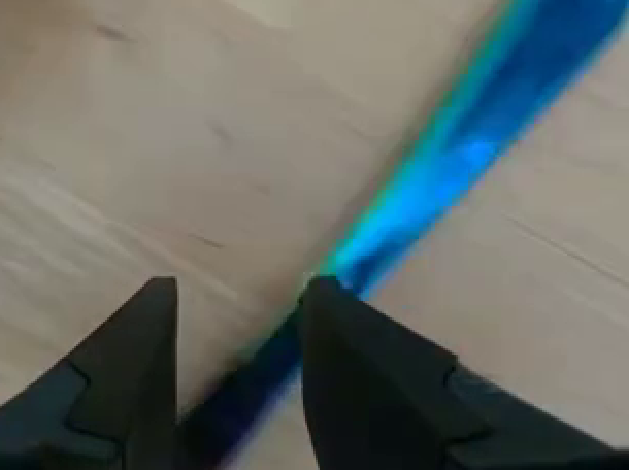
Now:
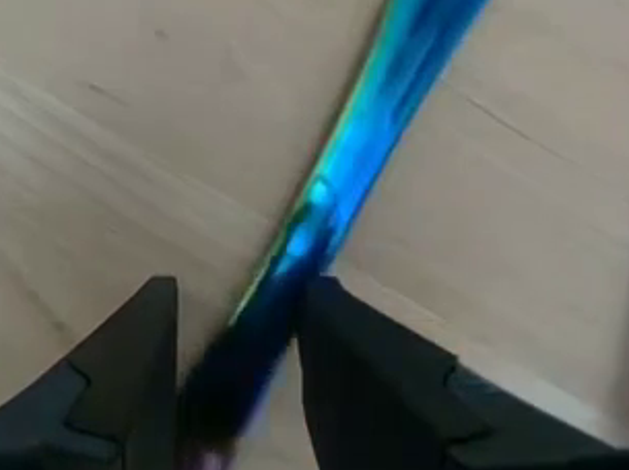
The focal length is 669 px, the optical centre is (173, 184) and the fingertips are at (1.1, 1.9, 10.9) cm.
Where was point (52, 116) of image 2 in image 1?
[162, 262]
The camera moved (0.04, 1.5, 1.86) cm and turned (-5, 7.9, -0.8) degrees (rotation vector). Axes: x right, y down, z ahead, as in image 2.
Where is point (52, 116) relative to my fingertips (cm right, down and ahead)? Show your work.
Same point in image 1: (162, 262)
Lens distortion: small
Without the rotation = (162, 262) rotated by (5, -7.9, 0.8) degrees = (69, 203)
Disparity in y = 203 − 116 = 87 px
Pixels from centre = 203 − 184 = 19 px
Depth = (focal length × move down − pixels from centre × move ahead) ÷ disparity = (669 × 1.5 − 19 × 1.86) ÷ 87 = (1003.5 − 35.34) ÷ 87 = 968.16 ÷ 87 = 11.1 cm
Right of the camera = (x − centre x) × depth ÷ focal length = (52 − 173) × 11.1 ÷ 669 = -2.0 cm
Down from the camera = (y − centre y) × depth ÷ focal length = (116 − 184) × 11.1 ÷ 669 = -1.1 cm
Offset = (right, down, depth) − fingertips = (-2.0, -1.1, 11.1) − (1.1, 1.9, 10.9) = (-3.1, -3.0, 0.2) cm
Between the fingers? no
